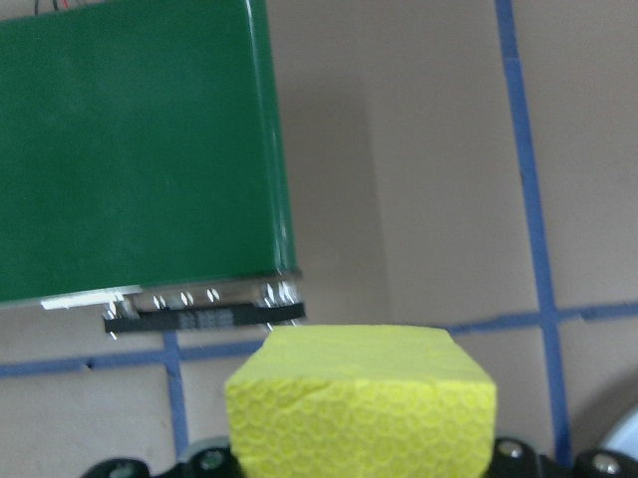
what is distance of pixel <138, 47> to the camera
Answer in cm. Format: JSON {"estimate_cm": 22.9}
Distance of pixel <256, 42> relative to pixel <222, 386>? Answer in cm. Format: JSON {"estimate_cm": 21.1}
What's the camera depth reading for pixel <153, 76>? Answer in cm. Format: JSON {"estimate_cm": 22.9}
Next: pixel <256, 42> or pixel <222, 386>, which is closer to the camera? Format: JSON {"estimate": "pixel <256, 42>"}
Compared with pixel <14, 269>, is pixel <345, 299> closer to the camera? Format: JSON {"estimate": false}
